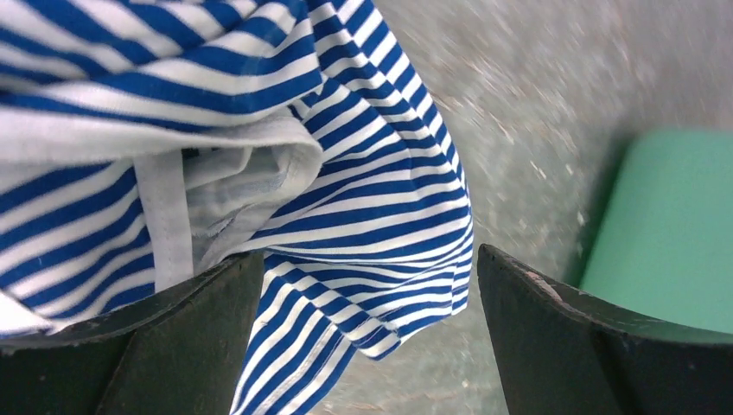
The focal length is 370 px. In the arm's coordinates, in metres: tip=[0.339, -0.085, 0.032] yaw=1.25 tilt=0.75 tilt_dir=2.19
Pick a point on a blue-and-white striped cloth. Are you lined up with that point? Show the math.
Blue-and-white striped cloth: at (363, 172)
Going straight down, the gripper lands at: (353, 244)
Offset right in the picture ≈ 0.008 m
Offset up in the picture ≈ 0.029 m
Picture right, in the arm's axes = (cos(yaw), sin(yaw)) = (cos(1.25), sin(1.25)) = (0.315, 0.949)
Picture up, in the arm's axes = (-sin(yaw), cos(yaw)) = (-0.949, 0.315)
Move = offset right × picture right + offset up × picture up = 0.008 × (0.315, 0.949) + 0.029 × (-0.949, 0.315) = (-0.025, 0.017) m
New position = tip + move = (0.339, -0.085) + (-0.025, 0.017) = (0.314, -0.068) m
Length of the move = √((-0.025)² + 0.017²) = 0.030 m
Lined up (within 0.02 m)? 0.030 ≥ 0.02, so no
